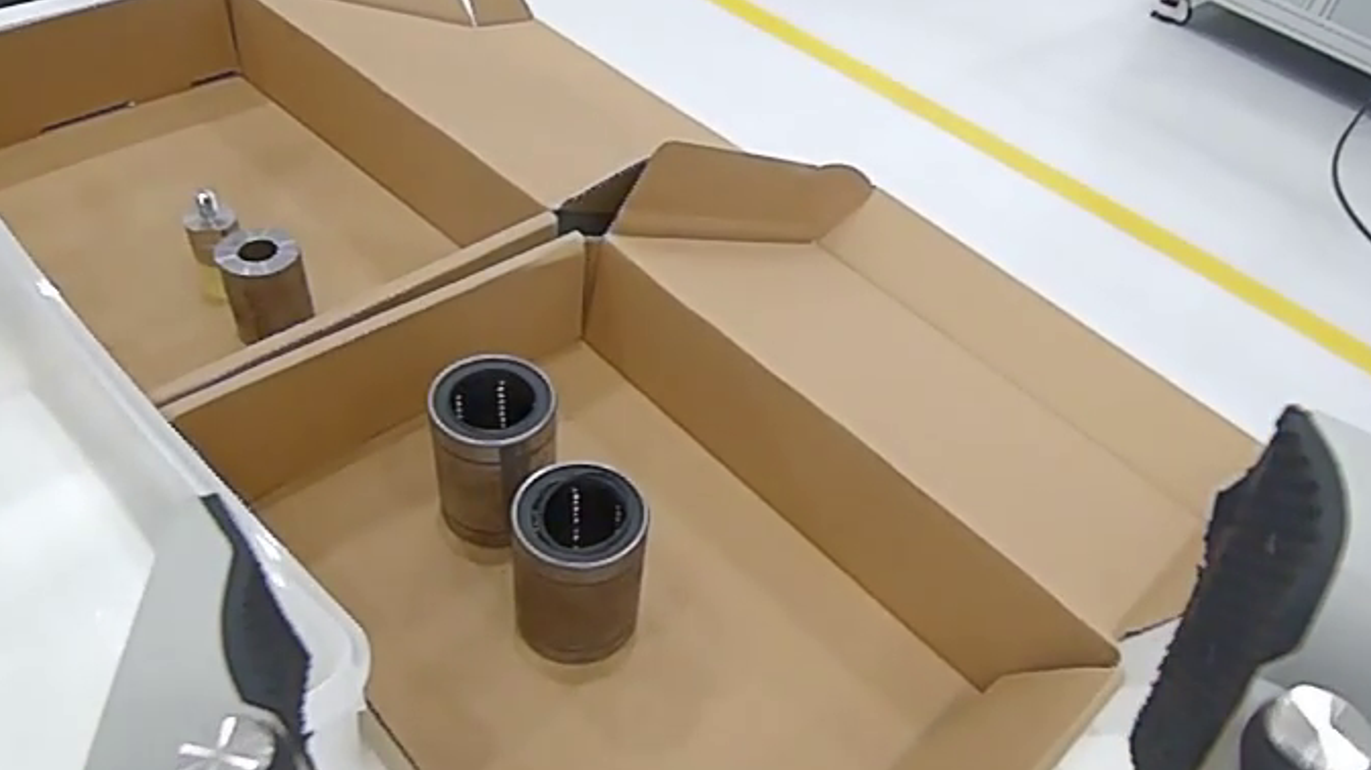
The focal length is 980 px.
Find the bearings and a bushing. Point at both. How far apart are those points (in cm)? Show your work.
Bearings: at (502, 443), depth: about 39.2 cm
Bushing: at (255, 290), depth: about 46.3 cm
Offset in the image plane: about 15.8 cm
Depth offset = 46.3 - 39.2 = 7.1 cm
Straight-line distance = sqrt(offset in the image plane^2 + depth offset^2) = sqrt(15.8^2 + 7.1^2) = 17.3 cm
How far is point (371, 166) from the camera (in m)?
0.593
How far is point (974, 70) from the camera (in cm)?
236.0
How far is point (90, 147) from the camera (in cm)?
57.3
